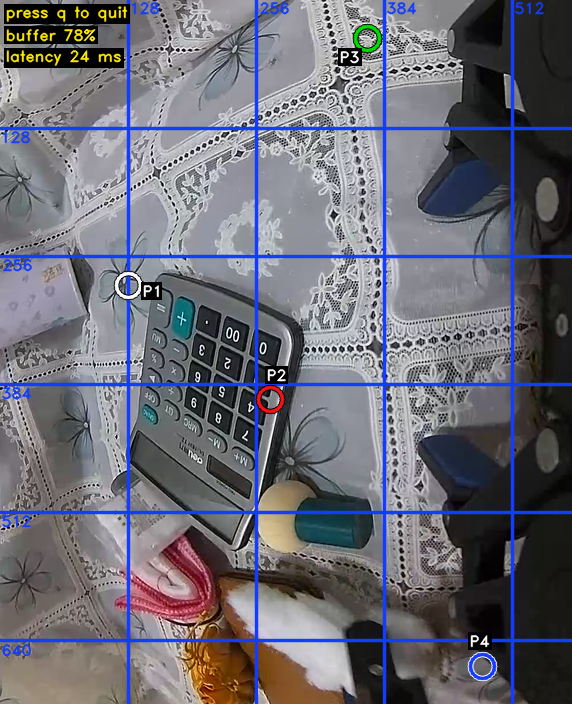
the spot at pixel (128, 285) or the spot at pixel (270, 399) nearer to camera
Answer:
The spot at pixel (270, 399).
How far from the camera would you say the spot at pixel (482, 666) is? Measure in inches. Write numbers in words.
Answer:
Seven inches.
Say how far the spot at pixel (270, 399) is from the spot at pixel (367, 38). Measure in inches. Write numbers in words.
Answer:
Seven inches.
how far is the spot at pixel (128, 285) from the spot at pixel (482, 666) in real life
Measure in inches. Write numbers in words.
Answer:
Thirteen inches.
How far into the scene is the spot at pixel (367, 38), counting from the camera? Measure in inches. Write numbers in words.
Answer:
Six inches.
